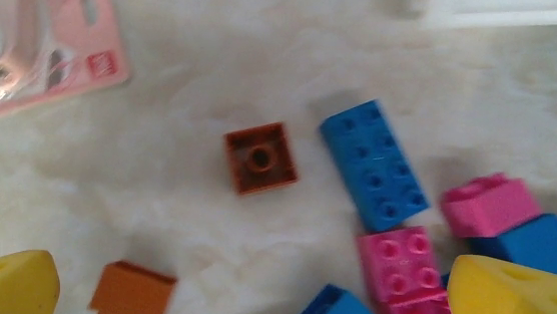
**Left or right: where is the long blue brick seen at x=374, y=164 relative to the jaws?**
Right

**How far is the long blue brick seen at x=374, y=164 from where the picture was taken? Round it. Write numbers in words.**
Twenty centimetres

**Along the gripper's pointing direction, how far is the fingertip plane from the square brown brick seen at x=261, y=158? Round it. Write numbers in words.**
Ten centimetres

